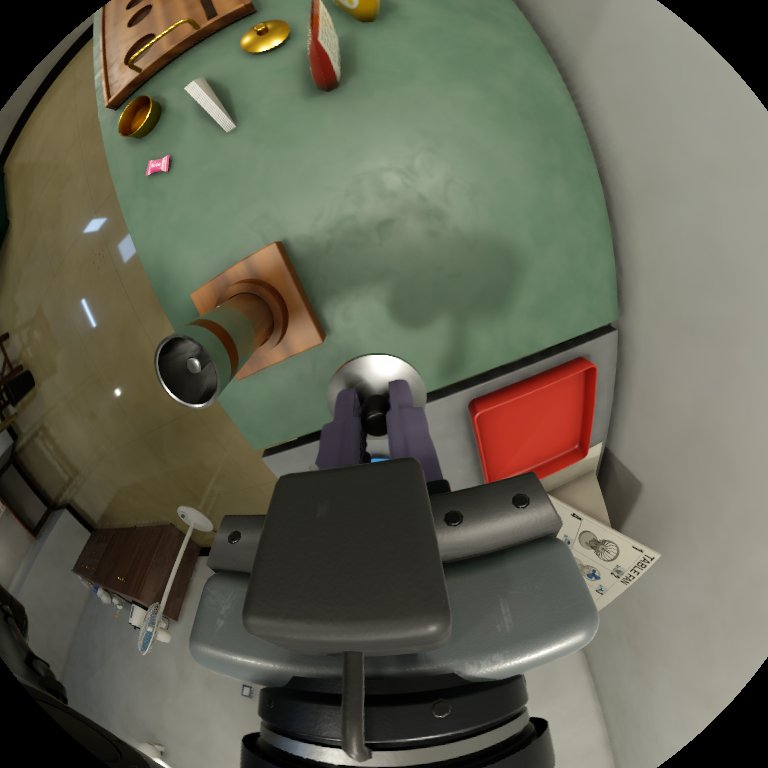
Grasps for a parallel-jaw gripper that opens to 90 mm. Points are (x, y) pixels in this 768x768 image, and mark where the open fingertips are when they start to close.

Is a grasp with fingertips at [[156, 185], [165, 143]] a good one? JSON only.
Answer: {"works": true}

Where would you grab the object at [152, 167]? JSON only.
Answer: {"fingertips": [[155, 183], [161, 149]]}

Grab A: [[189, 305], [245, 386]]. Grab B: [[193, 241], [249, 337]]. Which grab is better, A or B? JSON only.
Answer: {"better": "A", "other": "slips"}

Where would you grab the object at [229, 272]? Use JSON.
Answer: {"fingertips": [[180, 312], [230, 395]]}

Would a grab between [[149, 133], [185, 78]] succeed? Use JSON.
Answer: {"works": false, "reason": "finger_hits_object"}

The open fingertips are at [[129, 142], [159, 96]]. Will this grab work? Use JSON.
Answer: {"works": true}

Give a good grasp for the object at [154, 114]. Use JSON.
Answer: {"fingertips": [[129, 146], [161, 93]]}

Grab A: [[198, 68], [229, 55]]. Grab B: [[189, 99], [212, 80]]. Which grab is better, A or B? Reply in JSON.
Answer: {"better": "B", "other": "misses"}

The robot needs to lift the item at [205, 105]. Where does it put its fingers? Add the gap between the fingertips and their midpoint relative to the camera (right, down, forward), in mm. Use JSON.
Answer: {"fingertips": [[191, 106], [217, 86]], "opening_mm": 35, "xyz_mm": [-188, -302, 140]}

